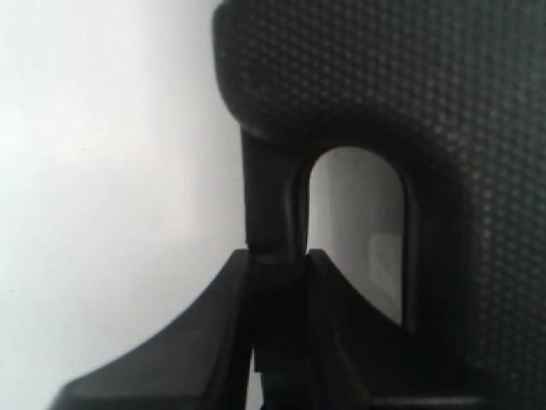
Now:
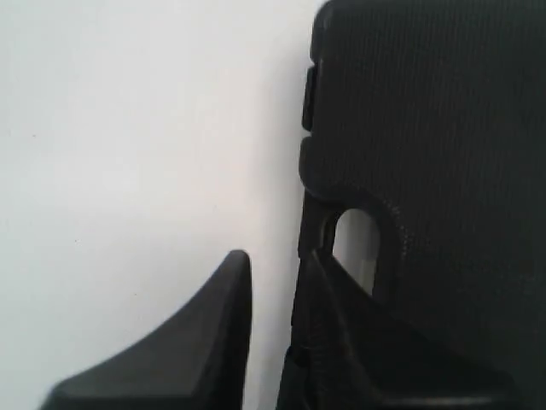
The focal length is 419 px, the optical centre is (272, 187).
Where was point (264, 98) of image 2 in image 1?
out of view
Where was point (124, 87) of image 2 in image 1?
out of view
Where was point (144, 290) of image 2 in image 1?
[20, 286]
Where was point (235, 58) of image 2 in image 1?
out of view
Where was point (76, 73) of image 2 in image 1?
out of view
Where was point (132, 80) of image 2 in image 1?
out of view
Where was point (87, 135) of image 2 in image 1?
out of view
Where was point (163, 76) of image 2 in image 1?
out of view
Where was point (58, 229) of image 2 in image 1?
out of view
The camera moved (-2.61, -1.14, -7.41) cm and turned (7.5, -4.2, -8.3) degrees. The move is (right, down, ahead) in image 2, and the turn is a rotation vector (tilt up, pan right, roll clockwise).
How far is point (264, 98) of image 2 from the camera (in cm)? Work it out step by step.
Match in image 1: out of view, so can't triangulate
Estimated depth ≈ 23.0 cm
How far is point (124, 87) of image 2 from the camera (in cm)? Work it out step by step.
Match in image 1: out of view, so can't triangulate
Estimated depth ≈ 26.6 cm
